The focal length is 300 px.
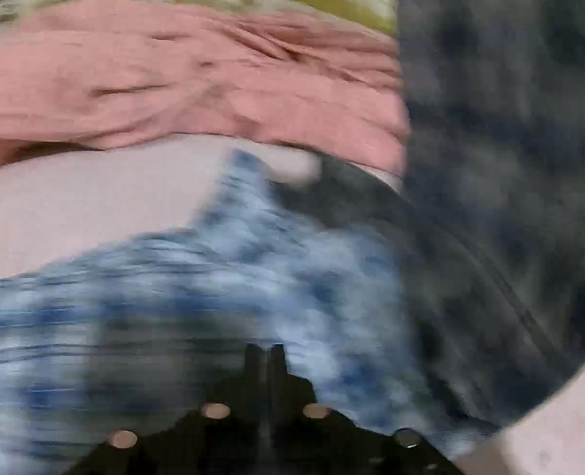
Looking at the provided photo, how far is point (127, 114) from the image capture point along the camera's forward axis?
338mm

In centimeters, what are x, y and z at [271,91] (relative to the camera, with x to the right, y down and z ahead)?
(-2.8, -23.9, 44.1)

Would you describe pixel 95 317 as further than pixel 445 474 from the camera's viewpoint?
Yes

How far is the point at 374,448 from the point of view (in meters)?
0.06

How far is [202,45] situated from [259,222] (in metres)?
0.41

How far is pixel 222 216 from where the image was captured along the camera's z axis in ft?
0.75

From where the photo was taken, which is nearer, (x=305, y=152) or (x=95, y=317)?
(x=95, y=317)

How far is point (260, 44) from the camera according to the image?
55.4 centimetres

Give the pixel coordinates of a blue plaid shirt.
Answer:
[144, 321]

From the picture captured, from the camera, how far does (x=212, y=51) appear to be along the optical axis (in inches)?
17.49

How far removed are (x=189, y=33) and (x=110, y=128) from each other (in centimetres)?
26.4

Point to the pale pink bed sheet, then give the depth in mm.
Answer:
(19, 210), 206 mm

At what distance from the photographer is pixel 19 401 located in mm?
82

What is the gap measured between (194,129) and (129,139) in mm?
105

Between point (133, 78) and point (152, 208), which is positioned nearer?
point (152, 208)

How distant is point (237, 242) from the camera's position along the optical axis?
22.3 cm

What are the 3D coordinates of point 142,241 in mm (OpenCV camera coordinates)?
(-115, 1, 209)

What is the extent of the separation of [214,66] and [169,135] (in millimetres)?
156

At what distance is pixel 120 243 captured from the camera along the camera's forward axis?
0.20 meters
